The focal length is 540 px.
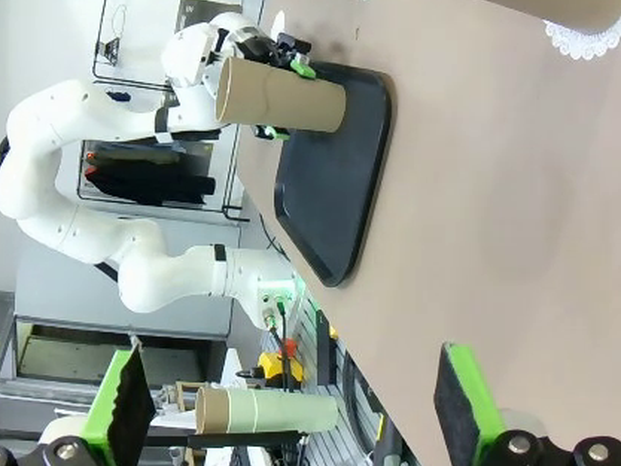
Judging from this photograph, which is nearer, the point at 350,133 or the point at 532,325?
the point at 532,325

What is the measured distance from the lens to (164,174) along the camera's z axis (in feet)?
14.10

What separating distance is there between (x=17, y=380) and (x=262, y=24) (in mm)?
4380

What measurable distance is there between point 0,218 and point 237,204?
6.918 feet

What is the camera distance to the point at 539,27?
0.36 meters

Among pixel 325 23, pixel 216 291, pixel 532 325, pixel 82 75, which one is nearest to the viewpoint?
pixel 532 325

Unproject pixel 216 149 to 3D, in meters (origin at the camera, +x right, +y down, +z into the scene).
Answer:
(-0.772, -0.686, 4.355)

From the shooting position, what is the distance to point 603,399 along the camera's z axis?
28.2 centimetres

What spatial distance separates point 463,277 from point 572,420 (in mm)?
158

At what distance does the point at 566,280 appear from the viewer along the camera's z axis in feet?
1.07

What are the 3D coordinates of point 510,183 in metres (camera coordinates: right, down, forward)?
(0.151, -0.036, 0.386)

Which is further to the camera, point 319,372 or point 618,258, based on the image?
point 319,372

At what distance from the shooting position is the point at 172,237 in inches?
178.00

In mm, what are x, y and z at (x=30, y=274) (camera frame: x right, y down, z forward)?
(-2482, 392, 4335)

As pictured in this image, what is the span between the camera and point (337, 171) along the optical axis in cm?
69.0

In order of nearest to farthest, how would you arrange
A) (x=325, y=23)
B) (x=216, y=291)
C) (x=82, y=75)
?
(x=325, y=23), (x=216, y=291), (x=82, y=75)

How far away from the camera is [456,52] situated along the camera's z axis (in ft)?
1.51

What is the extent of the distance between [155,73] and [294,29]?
11.421 feet

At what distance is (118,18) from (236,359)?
11.070 ft

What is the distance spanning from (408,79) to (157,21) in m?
3.95

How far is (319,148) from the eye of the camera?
2.494ft

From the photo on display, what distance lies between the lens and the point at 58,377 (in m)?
4.70

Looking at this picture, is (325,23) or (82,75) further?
(82,75)
